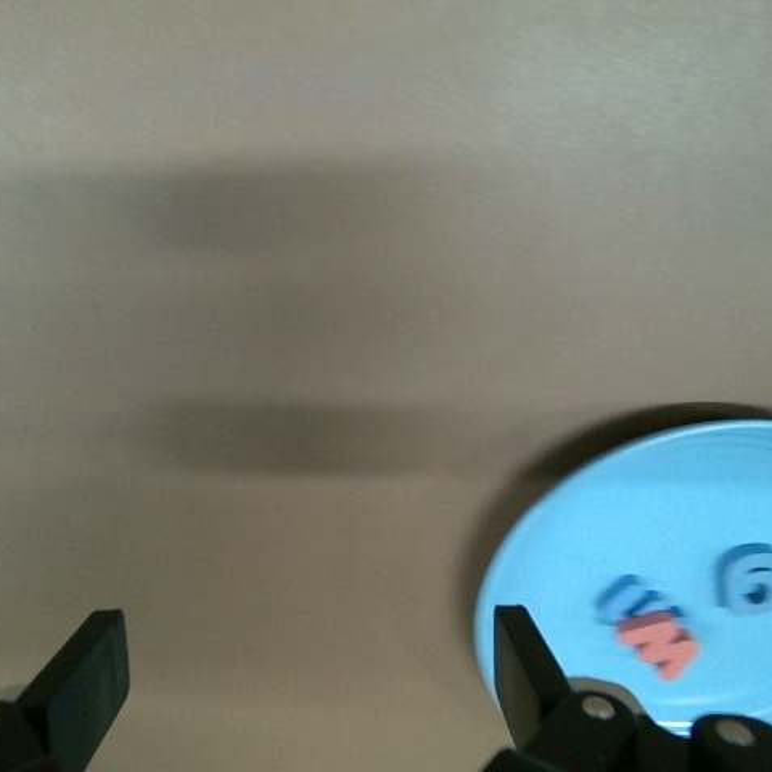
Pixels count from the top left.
In the approach direction, what's the distance between the fingertips and the blue plate at (687, 571)? Reply in plain English.
Approximately 10.7 cm.
How far to the side of the end effector does the blue plate at (687, 571) lie? Reply in plain English.
Close to 16.1 cm right.
